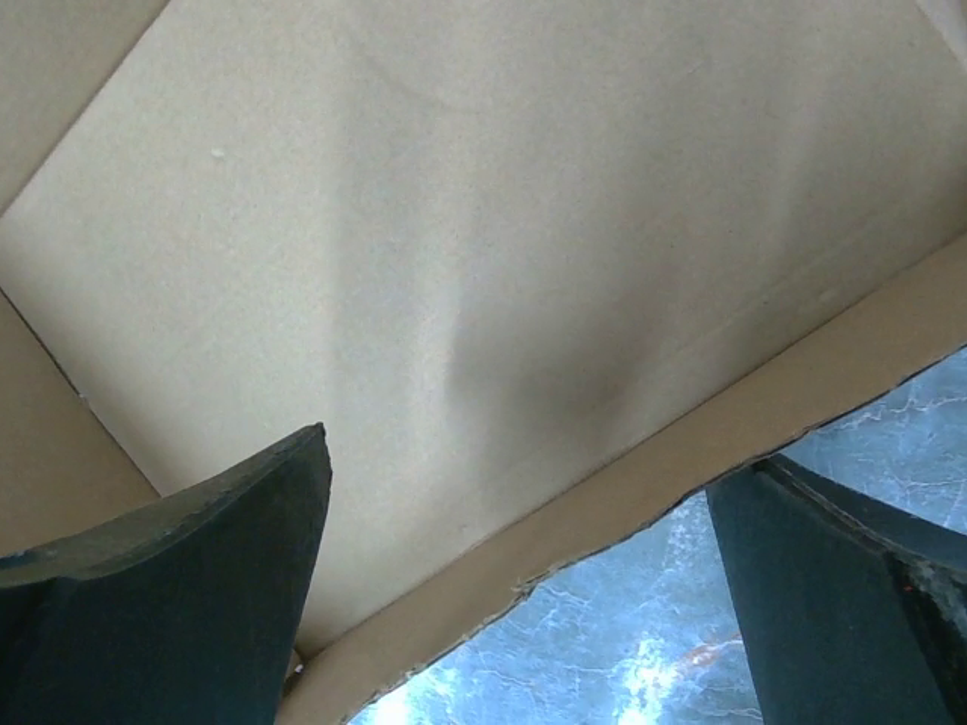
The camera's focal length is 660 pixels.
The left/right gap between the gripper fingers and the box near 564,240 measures 1.3 cm to the right.
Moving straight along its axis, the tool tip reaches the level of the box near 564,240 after 5.8 cm.
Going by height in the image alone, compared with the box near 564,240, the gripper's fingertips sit lower.
